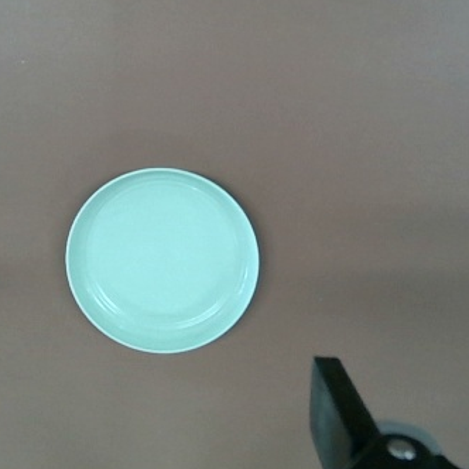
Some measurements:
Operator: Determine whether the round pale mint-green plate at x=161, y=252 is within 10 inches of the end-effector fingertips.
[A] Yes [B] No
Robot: [B] No
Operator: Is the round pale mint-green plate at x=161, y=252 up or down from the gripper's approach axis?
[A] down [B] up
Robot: [A] down
